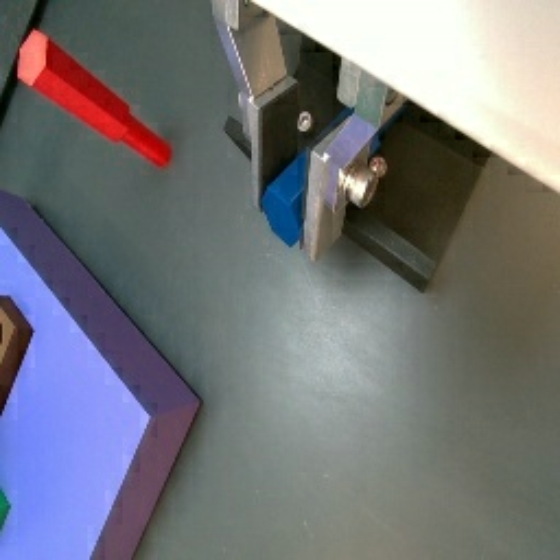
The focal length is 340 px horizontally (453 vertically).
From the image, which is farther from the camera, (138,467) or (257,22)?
(138,467)

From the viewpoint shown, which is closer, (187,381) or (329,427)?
(329,427)

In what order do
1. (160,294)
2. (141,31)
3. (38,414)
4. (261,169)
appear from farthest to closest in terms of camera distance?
(141,31) > (160,294) > (38,414) > (261,169)

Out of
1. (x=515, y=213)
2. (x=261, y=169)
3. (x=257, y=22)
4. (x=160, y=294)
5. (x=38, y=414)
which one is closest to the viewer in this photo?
(x=257, y=22)

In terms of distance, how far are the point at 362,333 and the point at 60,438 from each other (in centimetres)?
18.6

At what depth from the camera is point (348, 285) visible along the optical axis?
0.204 m

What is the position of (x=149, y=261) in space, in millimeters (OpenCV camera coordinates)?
(-93, -12, 258)

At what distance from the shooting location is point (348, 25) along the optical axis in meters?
0.074

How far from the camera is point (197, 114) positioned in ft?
0.832

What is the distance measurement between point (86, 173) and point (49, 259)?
70 mm

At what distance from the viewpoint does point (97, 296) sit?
249 millimetres

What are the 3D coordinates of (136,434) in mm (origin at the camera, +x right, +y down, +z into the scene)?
(-74, 61, 183)

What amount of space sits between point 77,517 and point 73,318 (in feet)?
0.283

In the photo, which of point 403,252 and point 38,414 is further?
point 38,414

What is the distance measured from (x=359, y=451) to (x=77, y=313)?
0.183 metres

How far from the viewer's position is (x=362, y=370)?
0.198m

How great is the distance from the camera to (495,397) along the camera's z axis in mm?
174

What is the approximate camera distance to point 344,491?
7.69 inches

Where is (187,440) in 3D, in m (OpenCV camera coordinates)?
(-0.059, 0.081, 0.234)

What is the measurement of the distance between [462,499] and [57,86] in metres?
0.262

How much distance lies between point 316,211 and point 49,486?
0.202 meters

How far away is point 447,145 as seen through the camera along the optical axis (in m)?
0.184

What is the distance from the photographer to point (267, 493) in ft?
0.691
